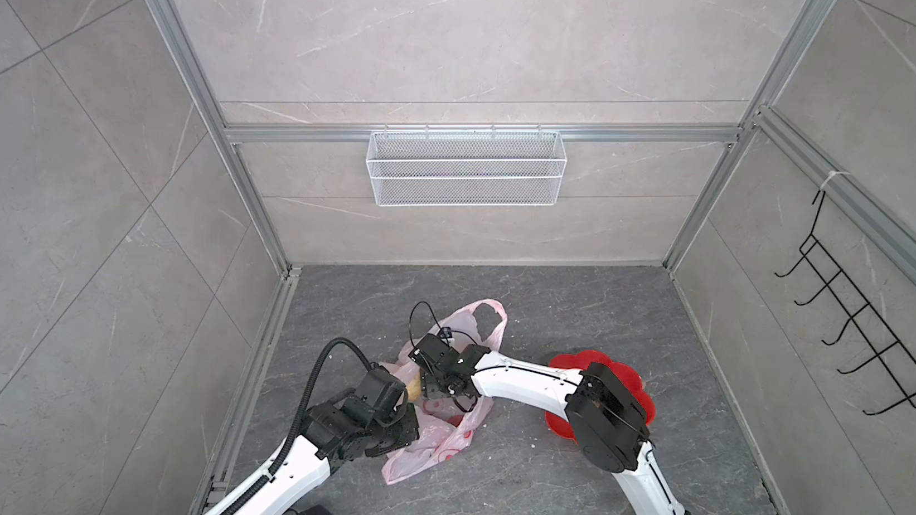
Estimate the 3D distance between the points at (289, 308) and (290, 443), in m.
0.698
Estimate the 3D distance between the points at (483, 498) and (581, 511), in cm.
19.4
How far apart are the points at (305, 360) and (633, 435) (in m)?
0.782
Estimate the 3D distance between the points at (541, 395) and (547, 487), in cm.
35.6
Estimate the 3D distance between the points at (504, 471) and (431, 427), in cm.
18.6
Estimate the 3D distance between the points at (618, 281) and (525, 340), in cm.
36.2
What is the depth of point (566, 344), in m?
1.052
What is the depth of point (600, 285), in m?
1.188
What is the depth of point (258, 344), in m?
1.118
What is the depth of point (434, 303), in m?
1.142
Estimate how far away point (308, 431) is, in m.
0.529
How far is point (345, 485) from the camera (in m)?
0.836
